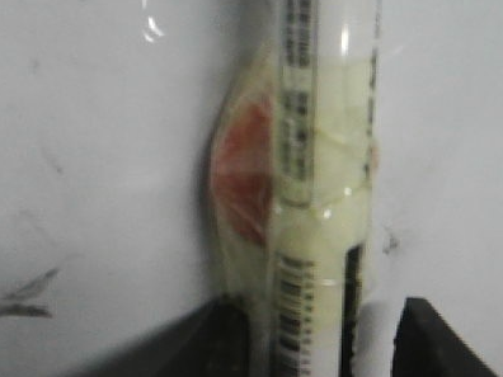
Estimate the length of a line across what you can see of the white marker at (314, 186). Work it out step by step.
Actual size ≈ 1.3 cm
Edge pixels: (275, 184), (370, 189)
Size in pixels = √((370 − 275)² + (189 − 184)²) = 95 px
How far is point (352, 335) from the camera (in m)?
0.093
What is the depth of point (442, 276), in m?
0.121
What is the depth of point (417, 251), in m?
0.117
